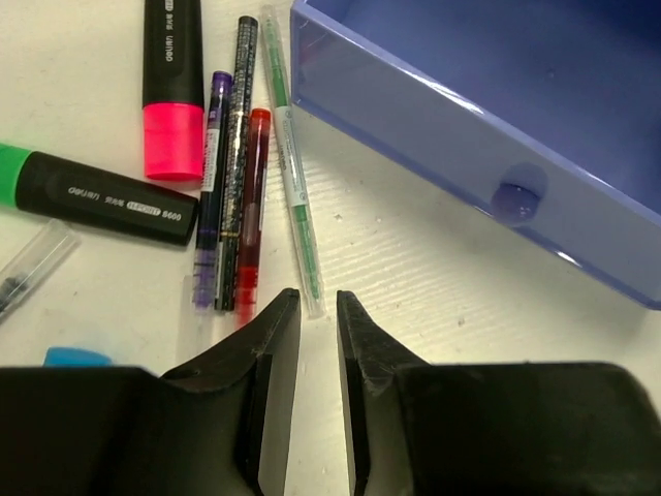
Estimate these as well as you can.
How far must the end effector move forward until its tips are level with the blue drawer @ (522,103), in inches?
~4.5 inches.

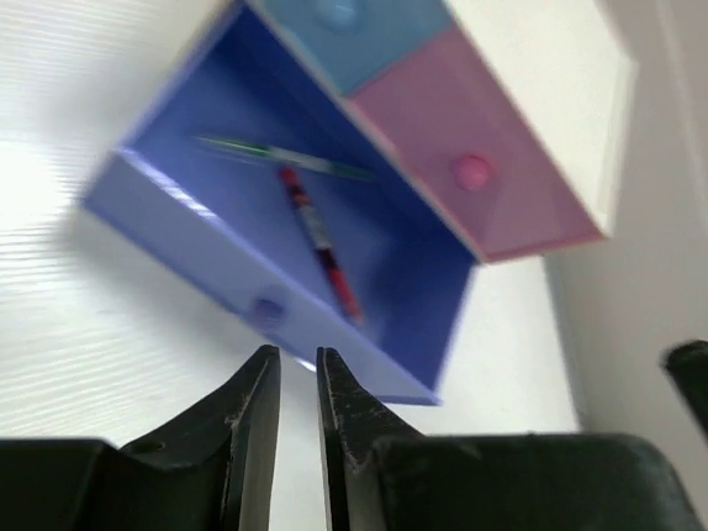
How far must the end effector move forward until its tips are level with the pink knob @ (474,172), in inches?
~5.5 inches.

